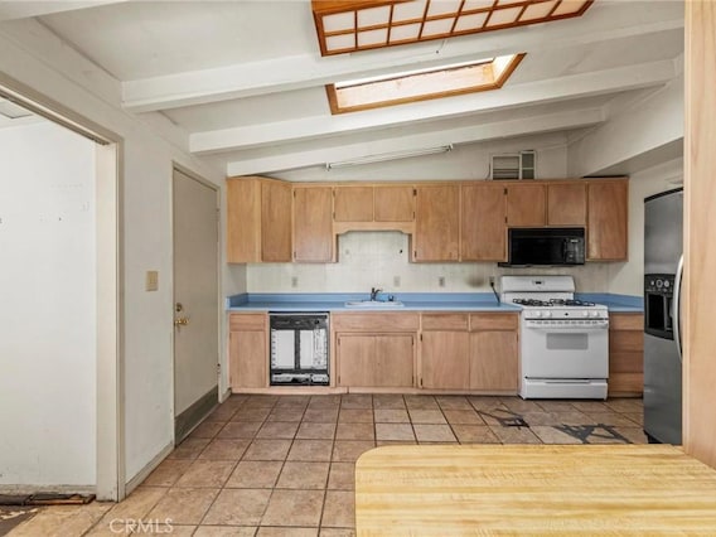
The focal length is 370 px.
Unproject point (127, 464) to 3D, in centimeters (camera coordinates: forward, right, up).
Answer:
(210, -134, -114)

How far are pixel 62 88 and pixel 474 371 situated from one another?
148 inches

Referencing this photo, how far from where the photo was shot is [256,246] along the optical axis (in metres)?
3.79

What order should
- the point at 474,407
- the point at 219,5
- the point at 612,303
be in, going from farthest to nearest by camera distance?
the point at 612,303 > the point at 474,407 > the point at 219,5

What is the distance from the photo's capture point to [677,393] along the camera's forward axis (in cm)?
233

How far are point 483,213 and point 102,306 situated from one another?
353cm

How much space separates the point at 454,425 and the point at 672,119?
287cm

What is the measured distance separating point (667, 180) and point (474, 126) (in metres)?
1.80

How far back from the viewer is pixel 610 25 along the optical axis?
222cm

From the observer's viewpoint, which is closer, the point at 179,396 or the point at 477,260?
the point at 179,396

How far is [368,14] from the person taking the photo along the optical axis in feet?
5.82

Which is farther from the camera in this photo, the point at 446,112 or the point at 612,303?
the point at 612,303

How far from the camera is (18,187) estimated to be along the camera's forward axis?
81.2 inches

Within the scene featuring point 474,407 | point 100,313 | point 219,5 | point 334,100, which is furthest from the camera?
point 474,407

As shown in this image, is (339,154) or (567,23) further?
(339,154)

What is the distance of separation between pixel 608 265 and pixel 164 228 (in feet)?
14.9

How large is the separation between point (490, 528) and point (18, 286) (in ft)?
8.65

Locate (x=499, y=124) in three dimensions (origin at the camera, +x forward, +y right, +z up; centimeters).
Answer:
(367, 136, 139)

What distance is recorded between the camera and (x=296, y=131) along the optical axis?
9.71 ft

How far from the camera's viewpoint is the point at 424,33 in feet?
6.67

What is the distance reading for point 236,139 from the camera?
2.98 m

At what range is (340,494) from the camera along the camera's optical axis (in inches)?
83.5

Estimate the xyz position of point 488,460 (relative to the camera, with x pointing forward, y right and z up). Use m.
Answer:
(0.68, 0.23, -0.34)
